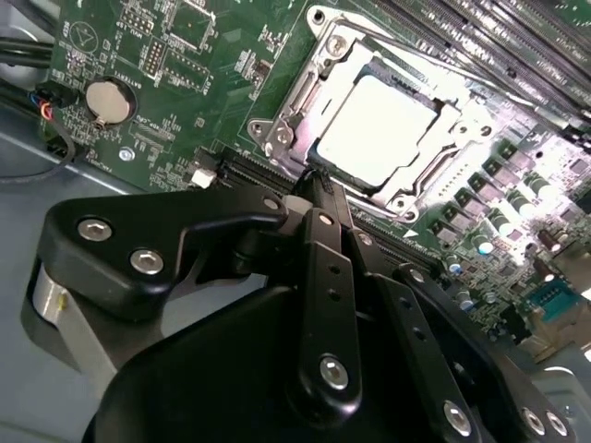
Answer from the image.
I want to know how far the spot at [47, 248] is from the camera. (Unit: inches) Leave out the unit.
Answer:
2.8
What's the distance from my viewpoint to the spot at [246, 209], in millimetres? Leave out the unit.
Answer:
106
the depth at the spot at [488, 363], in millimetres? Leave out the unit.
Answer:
93
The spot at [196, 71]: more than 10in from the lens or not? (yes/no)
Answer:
no
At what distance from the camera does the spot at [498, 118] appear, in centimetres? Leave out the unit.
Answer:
17.1
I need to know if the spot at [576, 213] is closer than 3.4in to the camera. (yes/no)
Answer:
no
